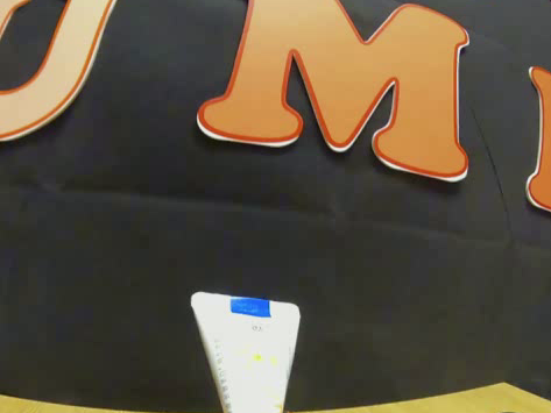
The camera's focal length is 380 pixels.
Quick one: depth of point (295, 7)? Answer in a sentence.
=> From the lens, point (295, 7) is about 18.3 inches away.
Tell me the distance from the camera to point (114, 171). Answer in a sentence.
=> The camera is separated from point (114, 171) by 16.3 inches.
Please report the distance between the lens and point (542, 349). Answer in a sentence.
=> The range from the camera to point (542, 349) is 23.4 inches.
What distance is point (153, 401) from the camera at? Answer in a sentence.
=> The distance from the camera to point (153, 401) comes out to 16.5 inches.
